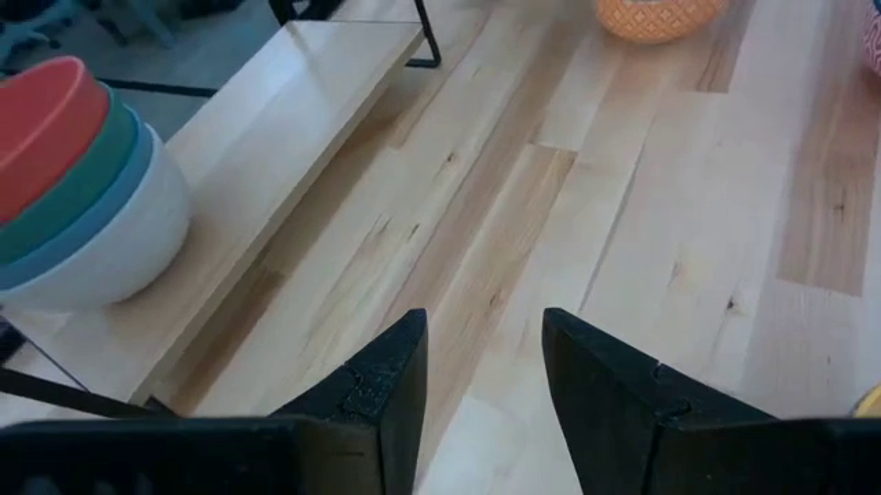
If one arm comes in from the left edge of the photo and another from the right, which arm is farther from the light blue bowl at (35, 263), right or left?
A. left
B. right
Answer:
B
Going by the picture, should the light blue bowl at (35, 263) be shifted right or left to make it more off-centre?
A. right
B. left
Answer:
B
